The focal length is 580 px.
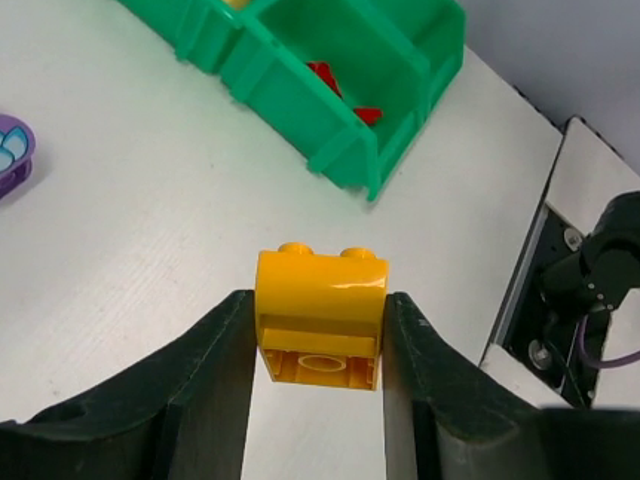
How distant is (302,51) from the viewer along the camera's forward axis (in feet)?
1.825

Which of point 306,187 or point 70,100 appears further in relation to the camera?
point 306,187

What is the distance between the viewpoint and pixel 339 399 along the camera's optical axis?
43.4 centimetres

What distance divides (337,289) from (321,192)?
0.375 meters

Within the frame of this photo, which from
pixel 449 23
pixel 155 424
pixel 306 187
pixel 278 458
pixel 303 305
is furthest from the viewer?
pixel 449 23

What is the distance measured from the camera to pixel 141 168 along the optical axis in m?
0.436

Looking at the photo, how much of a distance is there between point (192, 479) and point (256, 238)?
377 millimetres

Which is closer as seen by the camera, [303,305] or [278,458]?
[303,305]

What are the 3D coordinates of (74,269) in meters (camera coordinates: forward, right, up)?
(0.384, -0.160, -0.020)

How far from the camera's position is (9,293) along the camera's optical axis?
0.359 m

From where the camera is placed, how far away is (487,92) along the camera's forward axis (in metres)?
0.689

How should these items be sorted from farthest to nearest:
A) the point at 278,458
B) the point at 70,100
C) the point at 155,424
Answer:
the point at 70,100, the point at 278,458, the point at 155,424

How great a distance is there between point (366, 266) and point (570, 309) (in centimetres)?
49.0

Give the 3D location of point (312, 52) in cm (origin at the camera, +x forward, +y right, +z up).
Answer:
(55.7, -0.7, 18.0)

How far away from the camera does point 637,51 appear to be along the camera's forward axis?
675mm

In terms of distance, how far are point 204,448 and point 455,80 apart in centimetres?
64.0

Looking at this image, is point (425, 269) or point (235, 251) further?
point (425, 269)

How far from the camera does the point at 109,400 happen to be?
0.080 metres

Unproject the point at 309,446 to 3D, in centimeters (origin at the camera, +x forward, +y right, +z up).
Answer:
(40.8, -0.7, -14.5)

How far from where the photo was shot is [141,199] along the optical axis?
42.6 cm

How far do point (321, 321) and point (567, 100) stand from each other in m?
0.728

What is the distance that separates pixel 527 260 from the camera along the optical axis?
58.8 cm

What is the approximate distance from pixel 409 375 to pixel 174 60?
0.455 m
